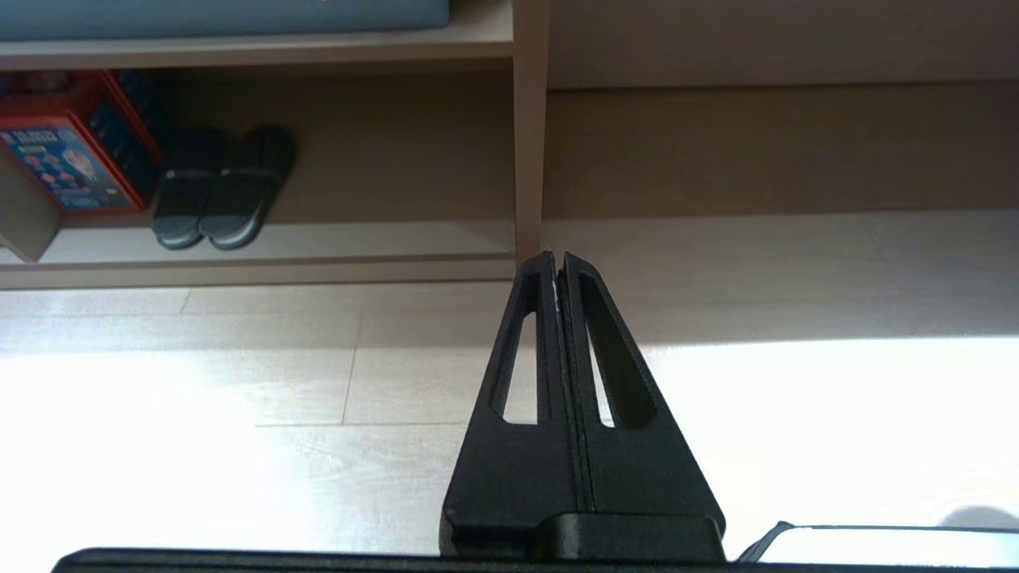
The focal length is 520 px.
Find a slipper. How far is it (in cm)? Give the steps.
Pixel: (259, 156)
Endpoints: (220, 173), (273, 200)
Apparent span = √((273 − 220)² + (200 − 173)²) = 59 px
Physical span ≈ 10.4 cm
Distance from the camera = focal length × physical span ÷ apparent span = 520 × 10.4 ÷ 59 = 91.7 cm
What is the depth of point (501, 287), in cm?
87.3
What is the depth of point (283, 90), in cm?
107.1
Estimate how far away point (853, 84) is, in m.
1.151
